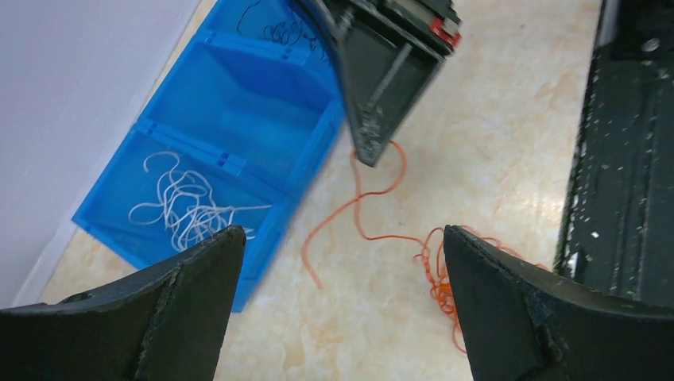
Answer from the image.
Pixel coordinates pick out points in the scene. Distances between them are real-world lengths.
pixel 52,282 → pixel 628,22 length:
0.912 m.
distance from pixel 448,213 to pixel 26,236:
0.669 m.
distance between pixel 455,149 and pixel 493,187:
0.067 m.
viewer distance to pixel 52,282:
0.563 m.
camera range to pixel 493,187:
0.402 m.
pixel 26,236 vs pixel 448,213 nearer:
Pixel 448,213.
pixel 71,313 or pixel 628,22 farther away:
Pixel 628,22.
